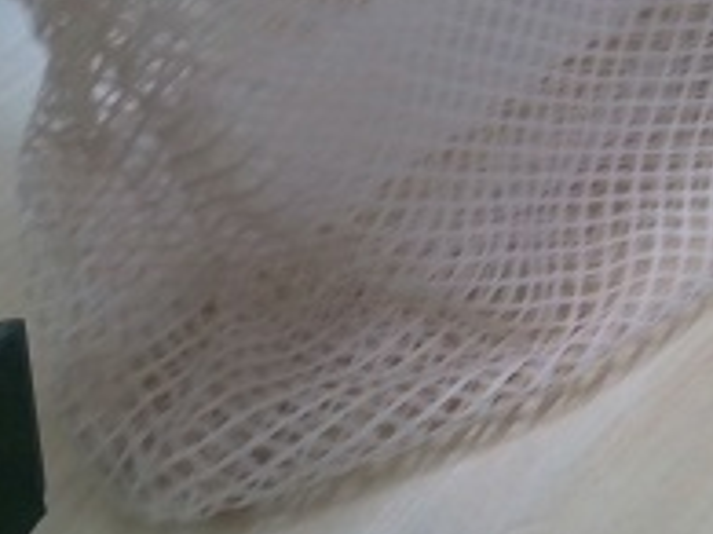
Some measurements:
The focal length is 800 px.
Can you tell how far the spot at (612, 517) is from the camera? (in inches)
6.2

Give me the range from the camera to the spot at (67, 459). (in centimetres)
17.7

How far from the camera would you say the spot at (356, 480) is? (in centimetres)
16.7

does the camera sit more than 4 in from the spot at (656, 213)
Yes.

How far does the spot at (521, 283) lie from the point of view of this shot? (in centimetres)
18.4

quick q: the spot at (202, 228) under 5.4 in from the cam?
No.

